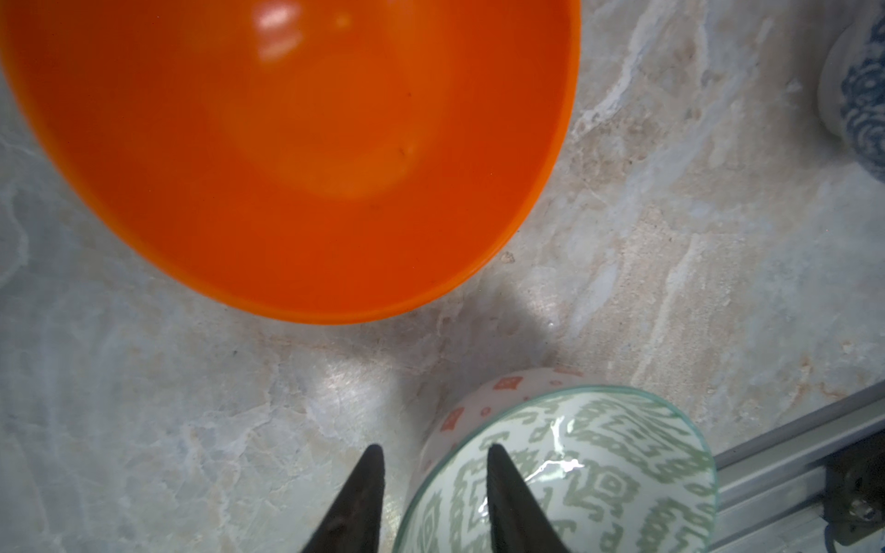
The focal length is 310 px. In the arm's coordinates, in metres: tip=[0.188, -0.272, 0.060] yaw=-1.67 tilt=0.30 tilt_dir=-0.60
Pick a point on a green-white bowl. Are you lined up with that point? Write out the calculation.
Green-white bowl: pixel (575, 479)
Spot straight below the gripper: (415, 377)
Gap right in the picture: about 0.075 m
Gap up in the picture: about -0.046 m
Picture right, in the arm's axes = (cos(yaw), sin(yaw)) = (cos(-1.67), sin(-1.67)) = (-0.099, -0.995)
Picture up, in the arm's axes = (-sin(yaw), cos(yaw)) = (0.995, -0.099)
Move = gap right * picture right + gap up * picture up = 0.075 * (-0.099, -0.995) + (-0.046) * (0.995, -0.099) = (-0.053, -0.070) m
New position = tip + move = (0.188, -0.272) + (-0.053, -0.070) = (0.135, -0.342) m
Length of the move = sqrt((-0.053)^2 + (-0.070)^2) = 0.088 m
Lined up (within 0.02 m)? 0.088 >= 0.02, so no
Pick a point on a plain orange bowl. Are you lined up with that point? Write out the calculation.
Plain orange bowl: pixel (287, 143)
Spot straight below the gripper: (415, 377)
Gap right in the picture: about -0.044 m
Gap up in the picture: about 0.092 m
Picture right, in the arm's axes = (cos(yaw), sin(yaw)) = (cos(-1.67), sin(-1.67)) = (-0.099, -0.995)
Picture up, in the arm's axes = (-sin(yaw), cos(yaw)) = (0.995, -0.099)
Move = gap right * picture right + gap up * picture up = -0.044 * (-0.099, -0.995) + 0.092 * (0.995, -0.099) = (0.096, 0.035) m
New position = tip + move = (0.188, -0.272) + (0.096, 0.035) = (0.284, -0.237) m
Length of the move = sqrt(0.096^2 + 0.035^2) = 0.102 m
Lined up (within 0.02 m)? 0.102 >= 0.02, so no
